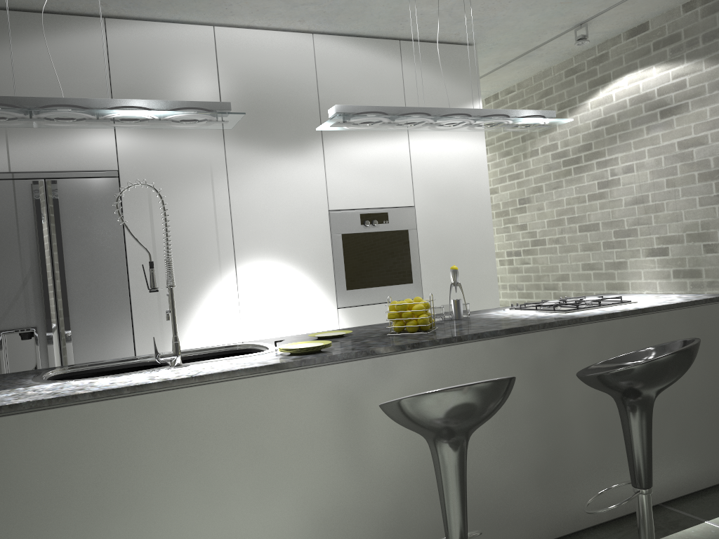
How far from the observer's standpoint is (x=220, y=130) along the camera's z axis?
413cm

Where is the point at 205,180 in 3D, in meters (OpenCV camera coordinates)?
(-1.01, -0.59, 4.07)

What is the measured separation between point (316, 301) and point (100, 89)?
6.33 feet

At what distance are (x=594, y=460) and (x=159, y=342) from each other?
8.55 feet

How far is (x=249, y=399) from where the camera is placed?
2230mm

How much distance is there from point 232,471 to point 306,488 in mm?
290

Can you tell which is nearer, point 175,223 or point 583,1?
point 175,223

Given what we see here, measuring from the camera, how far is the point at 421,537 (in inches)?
98.3

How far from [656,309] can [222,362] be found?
2106 millimetres

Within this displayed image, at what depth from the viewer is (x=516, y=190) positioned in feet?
21.0

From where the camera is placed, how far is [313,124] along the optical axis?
173 inches

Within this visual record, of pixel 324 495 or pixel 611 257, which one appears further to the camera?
pixel 611 257

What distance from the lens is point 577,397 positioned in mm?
2850

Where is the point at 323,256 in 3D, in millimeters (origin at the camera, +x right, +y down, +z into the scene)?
(-255, -92, 4394)

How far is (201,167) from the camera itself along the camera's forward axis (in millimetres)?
4068

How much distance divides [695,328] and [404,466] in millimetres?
1761

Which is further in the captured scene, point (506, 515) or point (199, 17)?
point (199, 17)

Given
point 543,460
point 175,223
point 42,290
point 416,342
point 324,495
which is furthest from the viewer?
point 175,223

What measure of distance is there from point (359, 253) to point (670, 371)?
8.58ft

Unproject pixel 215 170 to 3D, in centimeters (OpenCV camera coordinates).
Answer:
(-95, -65, 410)

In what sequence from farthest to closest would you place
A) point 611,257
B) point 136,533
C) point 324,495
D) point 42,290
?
point 611,257
point 42,290
point 324,495
point 136,533

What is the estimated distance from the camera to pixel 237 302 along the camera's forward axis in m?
4.14

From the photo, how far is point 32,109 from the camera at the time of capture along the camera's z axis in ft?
8.10
